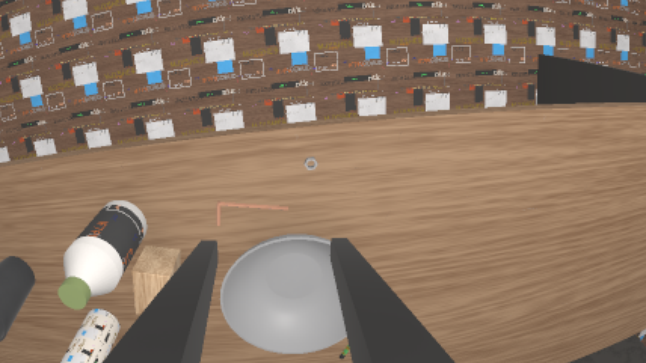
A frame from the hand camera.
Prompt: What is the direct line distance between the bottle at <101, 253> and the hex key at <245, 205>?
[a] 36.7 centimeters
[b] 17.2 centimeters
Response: b

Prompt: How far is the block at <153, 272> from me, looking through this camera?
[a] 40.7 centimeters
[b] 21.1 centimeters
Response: a

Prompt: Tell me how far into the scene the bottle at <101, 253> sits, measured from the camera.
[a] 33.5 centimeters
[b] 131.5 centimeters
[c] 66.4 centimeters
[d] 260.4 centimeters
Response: a

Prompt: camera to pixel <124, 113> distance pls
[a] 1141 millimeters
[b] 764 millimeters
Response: a

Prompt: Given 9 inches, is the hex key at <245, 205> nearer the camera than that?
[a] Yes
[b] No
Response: b

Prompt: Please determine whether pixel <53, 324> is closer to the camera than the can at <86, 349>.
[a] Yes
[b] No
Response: b

